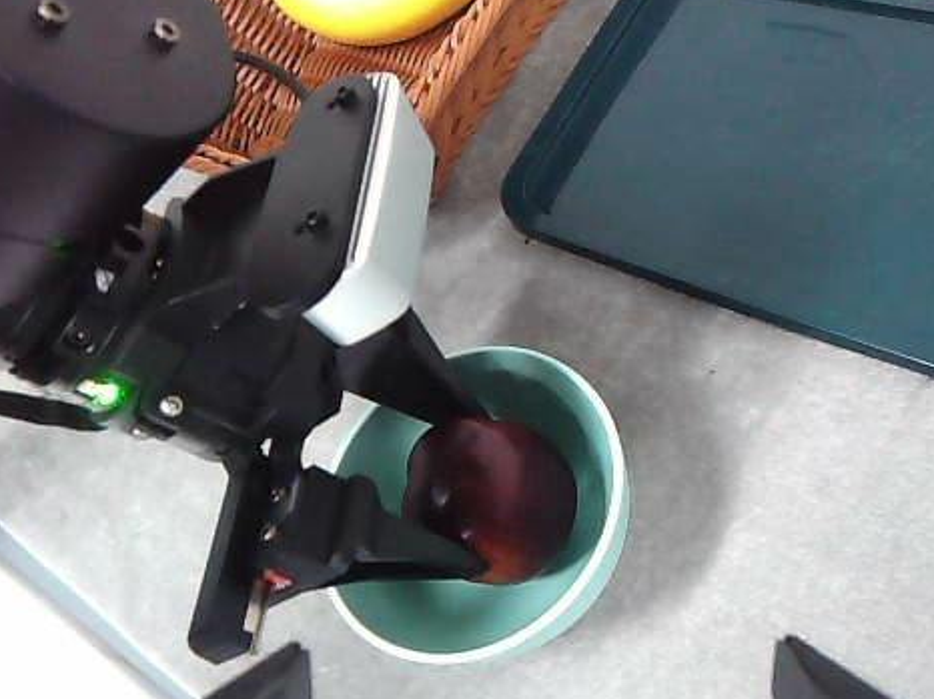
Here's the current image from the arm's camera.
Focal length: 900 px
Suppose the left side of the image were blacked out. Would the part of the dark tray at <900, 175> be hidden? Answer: No
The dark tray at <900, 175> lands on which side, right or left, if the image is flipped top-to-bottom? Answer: Right
